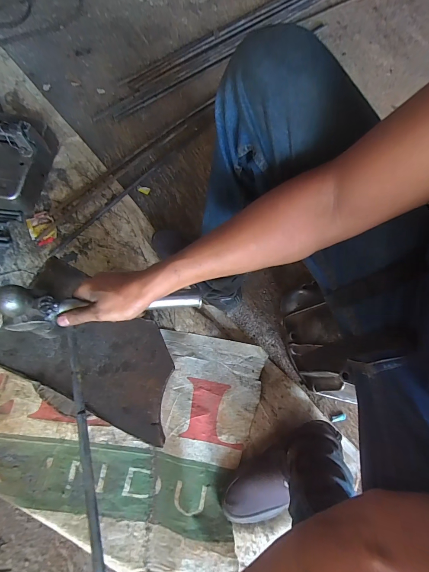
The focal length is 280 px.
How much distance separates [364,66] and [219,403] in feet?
3.99

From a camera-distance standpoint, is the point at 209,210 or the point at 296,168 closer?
the point at 296,168

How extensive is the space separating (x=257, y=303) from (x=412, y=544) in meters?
0.51

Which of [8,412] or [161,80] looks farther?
[161,80]

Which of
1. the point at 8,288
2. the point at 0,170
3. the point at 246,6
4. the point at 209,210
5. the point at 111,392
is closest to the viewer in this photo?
the point at 8,288

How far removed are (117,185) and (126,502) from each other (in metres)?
0.76

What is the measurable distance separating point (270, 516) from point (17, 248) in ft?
2.77

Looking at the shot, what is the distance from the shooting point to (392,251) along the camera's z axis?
1.052ft

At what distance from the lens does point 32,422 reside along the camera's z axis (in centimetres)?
58.8

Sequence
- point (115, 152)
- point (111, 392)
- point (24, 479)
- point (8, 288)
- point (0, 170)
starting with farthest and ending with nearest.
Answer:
1. point (115, 152)
2. point (0, 170)
3. point (24, 479)
4. point (111, 392)
5. point (8, 288)

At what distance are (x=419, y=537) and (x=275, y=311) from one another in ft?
1.63

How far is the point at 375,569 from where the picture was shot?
0.25 m

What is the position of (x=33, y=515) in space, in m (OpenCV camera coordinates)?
(-0.348, 0.440, 0.538)

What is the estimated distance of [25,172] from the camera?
2.328ft

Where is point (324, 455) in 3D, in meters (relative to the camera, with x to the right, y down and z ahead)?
(0.187, 0.289, 0.479)

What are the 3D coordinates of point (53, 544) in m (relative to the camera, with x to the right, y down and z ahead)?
(-0.311, 0.500, 0.541)

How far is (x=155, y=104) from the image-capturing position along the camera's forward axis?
2.925ft

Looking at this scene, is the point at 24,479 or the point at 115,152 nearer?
the point at 24,479

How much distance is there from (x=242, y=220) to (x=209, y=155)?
2.099 feet

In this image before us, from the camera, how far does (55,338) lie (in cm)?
43.0

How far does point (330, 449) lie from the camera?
0.50m

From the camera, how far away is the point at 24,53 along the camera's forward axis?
93.9cm

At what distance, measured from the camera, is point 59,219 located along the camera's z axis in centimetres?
75.1
